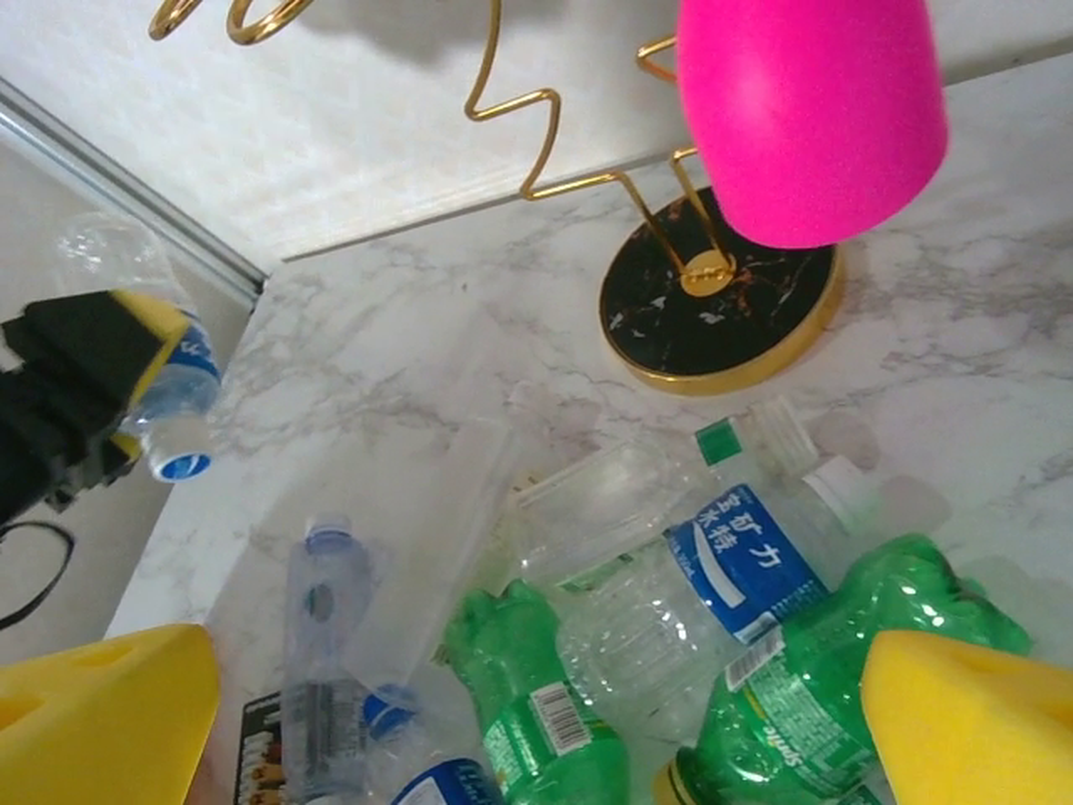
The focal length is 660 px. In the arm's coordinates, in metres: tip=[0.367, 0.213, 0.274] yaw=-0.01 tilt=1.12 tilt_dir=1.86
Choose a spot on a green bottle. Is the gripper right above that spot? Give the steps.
Green bottle: at (783, 733)
Going straight down, the gripper lands at: (834, 785)
Gap right in the image: about -0.012 m
Gap up in the image: about 0.017 m
Image right, in the arm's axes = (cos(yaw), sin(yaw)) = (cos(-0.01), sin(-0.01)) = (1.000, -0.010)
Image up, in the arm's axes = (-sin(yaw), cos(yaw)) = (0.010, 1.000)
Move = gap right * image right + gap up * image up = -0.012 * (1.000, -0.010) + 0.017 * (0.010, 1.000) = (-0.012, 0.017) m
New position = tip + move = (0.367, 0.213) + (-0.012, 0.017) = (0.355, 0.230) m
Distance to move = sqrt((-0.012)^2 + 0.017^2) = 0.021 m
Lined up (within 0.02 m)? 0.021 >= 0.02, so no
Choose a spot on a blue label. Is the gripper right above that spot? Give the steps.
Blue label: at (746, 571)
Going straight down, the gripper lands at: (834, 785)
Gap right in the image: about -0.014 m
Gap up in the image: about 0.079 m
Image right, in the arm's axes = (cos(yaw), sin(yaw)) = (cos(-0.01), sin(-0.01)) = (1.000, -0.010)
Image up, in the arm's axes = (-sin(yaw), cos(yaw)) = (0.010, 1.000)
Move = gap right * image right + gap up * image up = -0.014 * (1.000, -0.010) + 0.079 * (0.010, 1.000) = (-0.013, 0.079) m
New position = tip + move = (0.367, 0.213) + (-0.013, 0.079) = (0.354, 0.292) m
Distance to move = sqrt((-0.013)^2 + 0.079^2) = 0.080 m
Lined up (within 0.02 m)? 0.080 >= 0.02, so no
